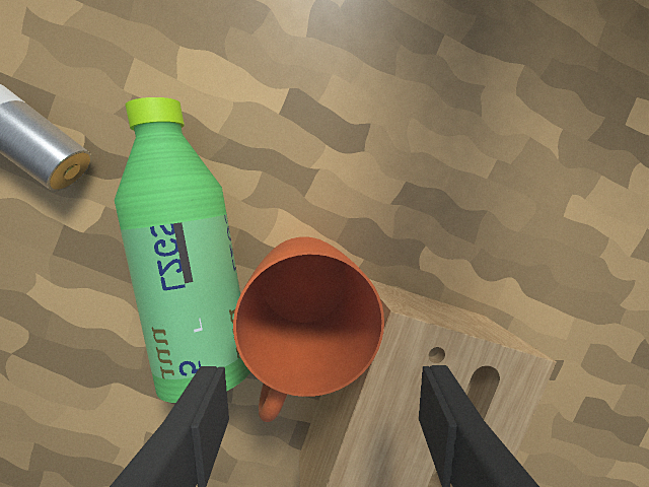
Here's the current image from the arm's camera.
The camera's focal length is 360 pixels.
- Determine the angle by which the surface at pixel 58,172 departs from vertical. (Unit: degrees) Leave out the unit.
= 2
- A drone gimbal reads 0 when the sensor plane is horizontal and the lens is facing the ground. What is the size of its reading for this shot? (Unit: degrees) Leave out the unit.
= 9
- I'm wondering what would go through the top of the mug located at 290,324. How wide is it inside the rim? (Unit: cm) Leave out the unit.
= 7.1
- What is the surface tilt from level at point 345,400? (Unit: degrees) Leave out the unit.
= 90
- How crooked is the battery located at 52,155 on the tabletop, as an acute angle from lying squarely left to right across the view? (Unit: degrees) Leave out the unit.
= 40
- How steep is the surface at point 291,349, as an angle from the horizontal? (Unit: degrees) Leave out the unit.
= 87
